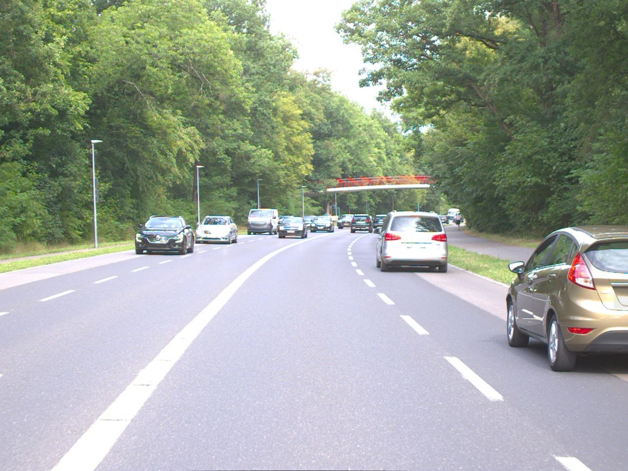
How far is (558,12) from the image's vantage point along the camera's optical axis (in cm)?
6782

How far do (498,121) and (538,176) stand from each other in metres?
16.0

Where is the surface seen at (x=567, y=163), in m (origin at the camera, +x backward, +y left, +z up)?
(-63.12, -11.87, 3.35)

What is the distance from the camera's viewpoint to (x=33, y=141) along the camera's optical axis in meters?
61.1

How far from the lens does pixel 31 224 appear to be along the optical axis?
61.4 metres

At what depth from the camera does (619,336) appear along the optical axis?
12.1 meters

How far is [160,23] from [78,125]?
9.63 metres

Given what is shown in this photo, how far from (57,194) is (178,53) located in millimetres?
11567

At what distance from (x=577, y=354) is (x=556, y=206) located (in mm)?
53566

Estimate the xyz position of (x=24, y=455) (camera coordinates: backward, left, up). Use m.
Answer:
(-8.41, 1.81, -1.37)

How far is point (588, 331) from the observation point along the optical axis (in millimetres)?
12337

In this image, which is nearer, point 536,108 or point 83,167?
point 83,167

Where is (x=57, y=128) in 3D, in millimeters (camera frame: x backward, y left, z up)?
(-64356, 12325, 5104)

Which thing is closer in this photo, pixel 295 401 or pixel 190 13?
pixel 295 401

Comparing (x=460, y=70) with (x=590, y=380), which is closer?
(x=590, y=380)

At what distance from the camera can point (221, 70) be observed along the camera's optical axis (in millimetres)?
73380

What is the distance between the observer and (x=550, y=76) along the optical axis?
64546mm

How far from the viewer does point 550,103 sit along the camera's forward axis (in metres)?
74.0

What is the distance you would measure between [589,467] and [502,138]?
72111 millimetres

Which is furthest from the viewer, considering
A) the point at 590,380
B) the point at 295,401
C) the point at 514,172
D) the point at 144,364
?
the point at 514,172

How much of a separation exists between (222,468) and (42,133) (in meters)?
58.0

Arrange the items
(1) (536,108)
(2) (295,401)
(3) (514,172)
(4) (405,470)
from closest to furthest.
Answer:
(4) (405,470), (2) (295,401), (3) (514,172), (1) (536,108)

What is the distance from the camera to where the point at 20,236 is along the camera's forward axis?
5445cm
